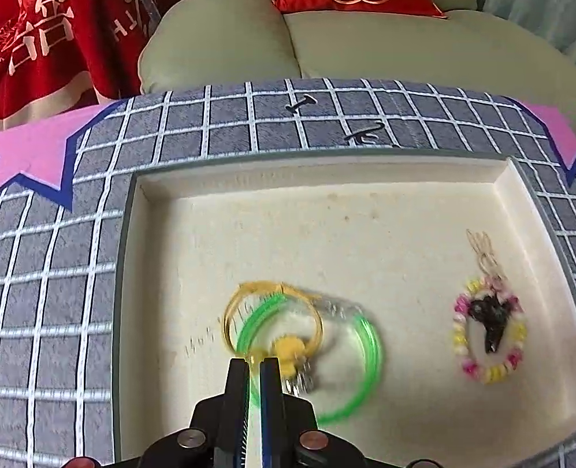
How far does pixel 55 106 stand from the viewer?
63.7cm

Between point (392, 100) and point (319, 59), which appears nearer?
point (392, 100)

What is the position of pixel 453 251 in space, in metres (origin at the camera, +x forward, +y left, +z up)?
(0.291, -0.147, -0.012)

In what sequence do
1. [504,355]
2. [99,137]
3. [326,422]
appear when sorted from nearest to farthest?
1. [326,422]
2. [504,355]
3. [99,137]

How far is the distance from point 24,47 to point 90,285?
0.692m

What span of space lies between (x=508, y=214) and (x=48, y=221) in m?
0.459

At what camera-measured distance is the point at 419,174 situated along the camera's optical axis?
31.5 centimetres

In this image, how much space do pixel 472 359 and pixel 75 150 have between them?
44.1 cm

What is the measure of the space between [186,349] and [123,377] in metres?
0.051

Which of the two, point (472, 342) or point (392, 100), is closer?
point (472, 342)

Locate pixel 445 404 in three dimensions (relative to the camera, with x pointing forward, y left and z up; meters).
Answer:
(0.228, -0.123, -0.124)

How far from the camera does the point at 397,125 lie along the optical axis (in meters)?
0.364

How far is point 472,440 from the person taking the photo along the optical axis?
21.3 cm

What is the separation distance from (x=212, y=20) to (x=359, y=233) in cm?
51.6

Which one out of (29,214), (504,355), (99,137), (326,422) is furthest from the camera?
(99,137)

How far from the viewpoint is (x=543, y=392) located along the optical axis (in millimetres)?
228

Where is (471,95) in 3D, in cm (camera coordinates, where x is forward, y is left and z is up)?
(41.0, -24.8, 19.2)

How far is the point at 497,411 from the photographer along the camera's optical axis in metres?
0.223

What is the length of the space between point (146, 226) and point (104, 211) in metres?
0.054

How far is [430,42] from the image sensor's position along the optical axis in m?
0.643

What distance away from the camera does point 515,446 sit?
0.680ft

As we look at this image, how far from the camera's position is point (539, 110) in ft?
1.362

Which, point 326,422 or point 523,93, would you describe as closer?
point 326,422
